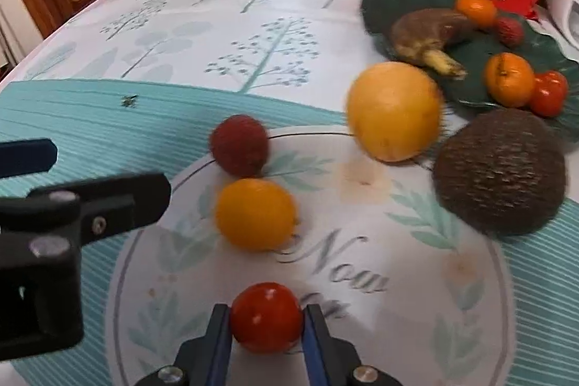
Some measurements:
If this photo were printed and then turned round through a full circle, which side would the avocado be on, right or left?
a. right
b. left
a
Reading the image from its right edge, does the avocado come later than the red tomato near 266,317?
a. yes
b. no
b
